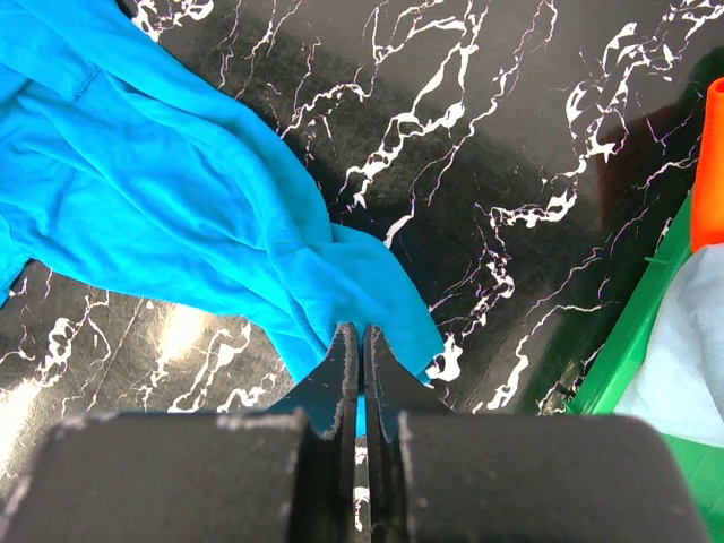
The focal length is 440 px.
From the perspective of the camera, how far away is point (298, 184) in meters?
0.321

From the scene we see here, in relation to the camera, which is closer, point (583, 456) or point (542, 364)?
point (583, 456)

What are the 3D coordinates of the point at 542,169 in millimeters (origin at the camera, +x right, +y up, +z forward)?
(133, 81, 333)

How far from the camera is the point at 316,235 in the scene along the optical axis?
30.5 centimetres

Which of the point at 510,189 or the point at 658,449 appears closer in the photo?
the point at 658,449

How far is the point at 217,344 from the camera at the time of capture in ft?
1.261

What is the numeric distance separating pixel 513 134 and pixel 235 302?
0.255 metres

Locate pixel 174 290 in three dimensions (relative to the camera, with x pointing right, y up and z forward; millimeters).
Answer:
(-164, -12, 378)

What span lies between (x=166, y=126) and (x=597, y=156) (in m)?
0.335

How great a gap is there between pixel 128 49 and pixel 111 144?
3.02 inches

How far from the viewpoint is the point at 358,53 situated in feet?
1.109

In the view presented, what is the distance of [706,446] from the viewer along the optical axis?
34.3cm

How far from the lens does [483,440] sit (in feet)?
0.107

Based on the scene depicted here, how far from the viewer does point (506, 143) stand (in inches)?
13.15

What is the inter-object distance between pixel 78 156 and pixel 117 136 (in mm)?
39

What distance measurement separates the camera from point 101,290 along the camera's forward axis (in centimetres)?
39.1

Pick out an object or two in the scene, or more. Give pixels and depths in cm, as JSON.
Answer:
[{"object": "glossy table", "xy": [187, 328], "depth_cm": 38.6}]
